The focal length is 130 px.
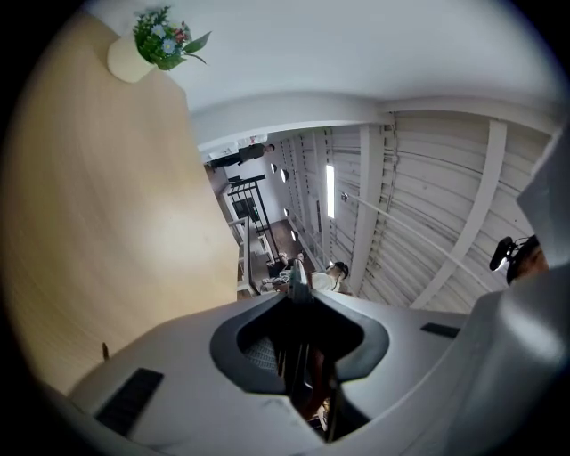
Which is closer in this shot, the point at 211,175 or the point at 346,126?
the point at 346,126

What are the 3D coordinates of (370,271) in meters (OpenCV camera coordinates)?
(2.025, 1.253, 3.169)

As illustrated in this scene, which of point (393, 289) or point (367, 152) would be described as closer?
point (367, 152)

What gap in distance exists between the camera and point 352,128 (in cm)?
220.1

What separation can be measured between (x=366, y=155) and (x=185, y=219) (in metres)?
2.290

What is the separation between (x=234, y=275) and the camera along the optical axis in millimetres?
665

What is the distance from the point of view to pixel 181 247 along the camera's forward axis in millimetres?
319

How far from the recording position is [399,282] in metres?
2.207

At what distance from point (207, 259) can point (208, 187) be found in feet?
1.361

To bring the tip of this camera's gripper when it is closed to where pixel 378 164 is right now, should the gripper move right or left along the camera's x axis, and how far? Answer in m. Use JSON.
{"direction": "right", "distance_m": 1.371}

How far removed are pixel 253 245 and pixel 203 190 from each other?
1.017 metres

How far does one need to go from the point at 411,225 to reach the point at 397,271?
3.518 ft

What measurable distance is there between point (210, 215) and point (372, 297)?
4399mm

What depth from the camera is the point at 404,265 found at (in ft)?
6.602

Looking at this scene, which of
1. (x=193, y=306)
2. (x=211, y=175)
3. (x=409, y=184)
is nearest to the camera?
(x=193, y=306)

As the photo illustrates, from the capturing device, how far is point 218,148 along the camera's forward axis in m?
1.547

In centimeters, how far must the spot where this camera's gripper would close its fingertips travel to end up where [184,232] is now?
43.5

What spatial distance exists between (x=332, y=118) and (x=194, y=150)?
1.309m

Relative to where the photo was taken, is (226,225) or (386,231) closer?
(226,225)

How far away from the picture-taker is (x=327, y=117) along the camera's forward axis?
1118mm

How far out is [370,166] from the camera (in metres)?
1.832

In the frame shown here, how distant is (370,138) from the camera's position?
1.589m

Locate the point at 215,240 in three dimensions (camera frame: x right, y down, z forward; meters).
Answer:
(-0.375, 0.080, 0.584)

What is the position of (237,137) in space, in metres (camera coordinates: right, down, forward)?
(-0.611, -0.938, 1.224)

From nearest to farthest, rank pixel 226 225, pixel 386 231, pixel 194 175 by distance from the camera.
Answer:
pixel 194 175
pixel 226 225
pixel 386 231

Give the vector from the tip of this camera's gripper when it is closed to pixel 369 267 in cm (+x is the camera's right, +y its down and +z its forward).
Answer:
(198.9, 110.1, 307.4)

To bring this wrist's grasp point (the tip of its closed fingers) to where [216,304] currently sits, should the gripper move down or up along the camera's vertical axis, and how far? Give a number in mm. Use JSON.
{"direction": "down", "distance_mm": 236}
